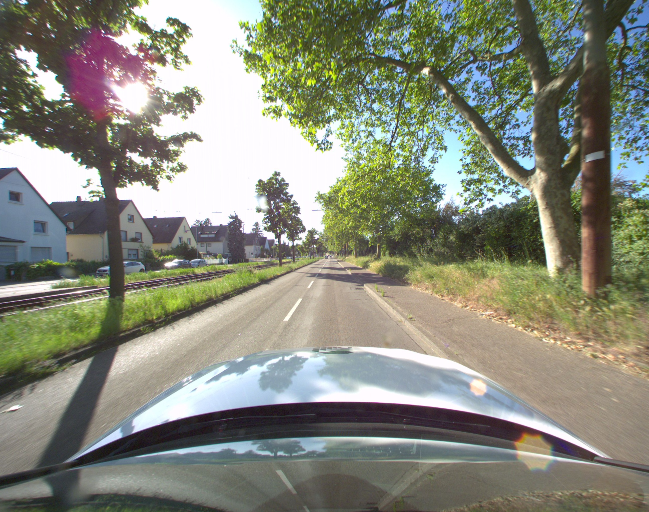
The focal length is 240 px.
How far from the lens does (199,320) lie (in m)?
5.97

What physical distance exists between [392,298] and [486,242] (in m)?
12.2

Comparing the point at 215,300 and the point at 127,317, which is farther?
the point at 215,300

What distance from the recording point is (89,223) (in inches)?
1331

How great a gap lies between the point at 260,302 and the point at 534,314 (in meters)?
7.02

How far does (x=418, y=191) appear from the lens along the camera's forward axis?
904 centimetres

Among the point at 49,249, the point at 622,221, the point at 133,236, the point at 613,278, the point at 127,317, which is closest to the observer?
the point at 613,278

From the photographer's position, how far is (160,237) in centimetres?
4703

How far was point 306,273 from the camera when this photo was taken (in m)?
20.4

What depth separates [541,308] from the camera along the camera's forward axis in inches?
169

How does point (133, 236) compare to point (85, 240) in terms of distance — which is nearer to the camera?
point (85, 240)

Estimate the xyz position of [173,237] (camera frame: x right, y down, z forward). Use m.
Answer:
(-30.26, -3.38, 47.30)

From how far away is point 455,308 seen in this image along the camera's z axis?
6.03 meters

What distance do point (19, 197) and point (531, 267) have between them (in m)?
40.5

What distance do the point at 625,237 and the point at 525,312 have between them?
7.70m

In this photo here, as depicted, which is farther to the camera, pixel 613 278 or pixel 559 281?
pixel 559 281

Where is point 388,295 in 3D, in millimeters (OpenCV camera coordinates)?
(2036, 1389, 8369)

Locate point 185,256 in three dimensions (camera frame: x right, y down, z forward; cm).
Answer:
(-2579, 40, 4375)

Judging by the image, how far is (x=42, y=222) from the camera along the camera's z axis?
85.0 feet

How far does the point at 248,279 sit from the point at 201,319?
639 cm

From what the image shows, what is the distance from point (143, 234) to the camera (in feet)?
130

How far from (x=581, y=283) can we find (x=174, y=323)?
8101 mm

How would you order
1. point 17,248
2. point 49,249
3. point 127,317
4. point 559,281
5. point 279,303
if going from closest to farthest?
point 559,281, point 127,317, point 279,303, point 17,248, point 49,249
